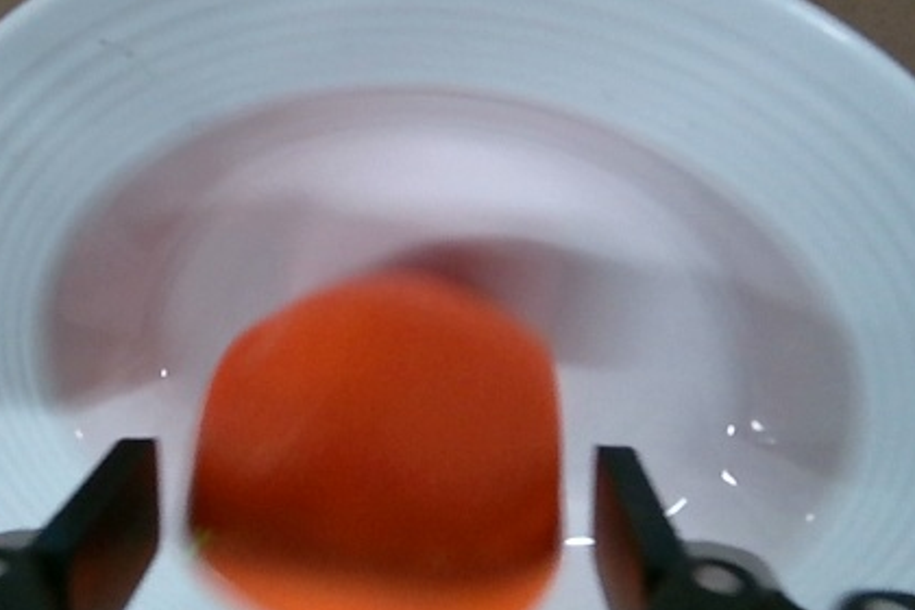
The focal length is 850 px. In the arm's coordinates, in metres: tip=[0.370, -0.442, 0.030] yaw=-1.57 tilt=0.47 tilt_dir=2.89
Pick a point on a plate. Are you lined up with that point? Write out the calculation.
Plate: pixel (778, 271)
Where the gripper would land: (376, 500)
Offset right in the image ≈ 0.069 m
Offset up in the image ≈ 0.051 m
Image right, in the arm's axes = (cos(yaw), sin(yaw)) = (cos(-1.57), sin(-1.57)) = (0.001, -1.000)
Image up, in the arm's axes = (-sin(yaw), cos(yaw)) = (1.000, 0.001)
Move = offset right × image right + offset up × image up = 0.069 × (0.001, -1.000) + 0.051 × (1.000, 0.001) = (0.051, -0.069) m
Target = tip + move = (0.370, -0.442) + (0.051, -0.069) = (0.421, -0.511) m
Length of the move = √(0.051² + (-0.069)²) = 0.086 m
Lined up (within 0.02 m)? 0.086 ≥ 0.02, so no
